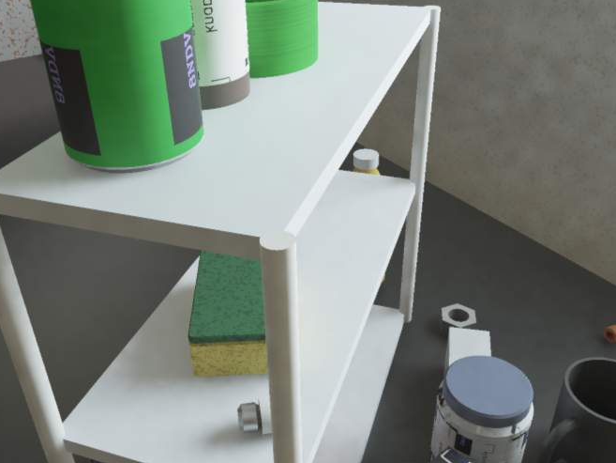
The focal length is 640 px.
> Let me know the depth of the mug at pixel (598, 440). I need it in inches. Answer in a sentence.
The z-distance from the camera to the mug at pixel (598, 440) is 21.5 inches.
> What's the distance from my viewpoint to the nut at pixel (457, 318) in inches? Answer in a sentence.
The range from the camera to the nut at pixel (457, 318) is 30.9 inches.
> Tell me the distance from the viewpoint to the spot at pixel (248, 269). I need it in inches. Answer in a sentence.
The camera sees the spot at pixel (248, 269) at a depth of 19.4 inches.
